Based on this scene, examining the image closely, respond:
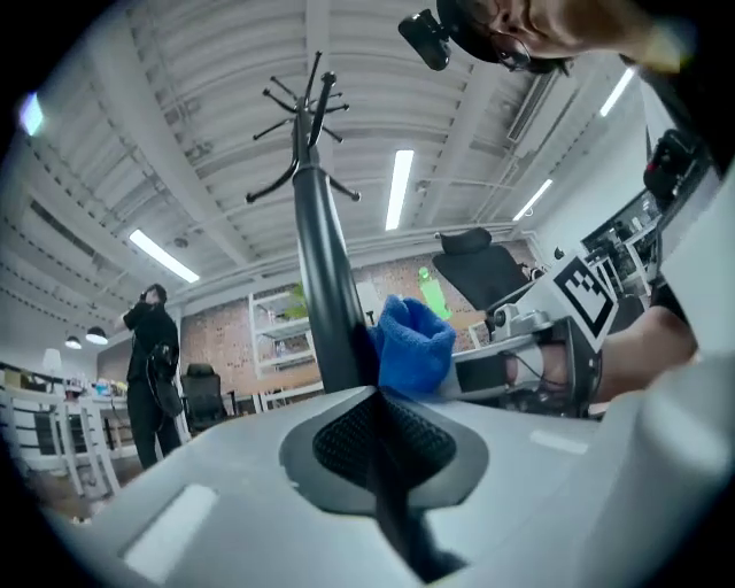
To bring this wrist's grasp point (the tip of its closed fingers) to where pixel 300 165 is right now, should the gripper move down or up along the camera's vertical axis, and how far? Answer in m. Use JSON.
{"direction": "up", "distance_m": 0.254}

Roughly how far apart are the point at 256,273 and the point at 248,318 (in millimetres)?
809

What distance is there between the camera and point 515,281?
69.9 centimetres

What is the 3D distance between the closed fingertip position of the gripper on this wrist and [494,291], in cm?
78.2

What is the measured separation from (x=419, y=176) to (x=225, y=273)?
3.515 metres

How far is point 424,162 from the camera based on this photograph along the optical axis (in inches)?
81.45

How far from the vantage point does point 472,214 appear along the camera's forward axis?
327.6 centimetres

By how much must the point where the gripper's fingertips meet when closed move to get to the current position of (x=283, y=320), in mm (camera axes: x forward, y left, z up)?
(2604, 1559, -286)

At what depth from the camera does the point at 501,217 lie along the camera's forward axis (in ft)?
11.357

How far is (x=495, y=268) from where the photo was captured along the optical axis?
0.758 meters

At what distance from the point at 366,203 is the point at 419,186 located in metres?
0.972

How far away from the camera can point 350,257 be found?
316.2 cm

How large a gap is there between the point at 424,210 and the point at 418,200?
0.724 ft

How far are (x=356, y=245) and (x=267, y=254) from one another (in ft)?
5.644

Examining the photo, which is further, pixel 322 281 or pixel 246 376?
pixel 246 376

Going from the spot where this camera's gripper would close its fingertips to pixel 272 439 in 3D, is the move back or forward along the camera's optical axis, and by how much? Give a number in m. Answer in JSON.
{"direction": "back", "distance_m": 0.045}

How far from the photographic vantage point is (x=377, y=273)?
3157 millimetres

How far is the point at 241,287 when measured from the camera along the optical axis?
2814 millimetres

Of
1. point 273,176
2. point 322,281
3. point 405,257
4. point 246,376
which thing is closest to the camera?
point 322,281

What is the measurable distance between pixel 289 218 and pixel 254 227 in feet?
1.943

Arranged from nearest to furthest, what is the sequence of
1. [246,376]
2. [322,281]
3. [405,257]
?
[322,281] → [246,376] → [405,257]

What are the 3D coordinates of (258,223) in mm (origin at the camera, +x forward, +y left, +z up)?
(2231, 1773, 1190)

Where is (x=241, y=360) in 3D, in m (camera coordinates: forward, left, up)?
(2.422, 2.251, -1.000)

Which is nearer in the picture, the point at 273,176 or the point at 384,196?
the point at 273,176

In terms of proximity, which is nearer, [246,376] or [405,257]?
[246,376]

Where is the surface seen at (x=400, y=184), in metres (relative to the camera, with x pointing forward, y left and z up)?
(1.732, -0.285, 1.322)

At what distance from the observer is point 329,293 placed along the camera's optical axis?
0.149m
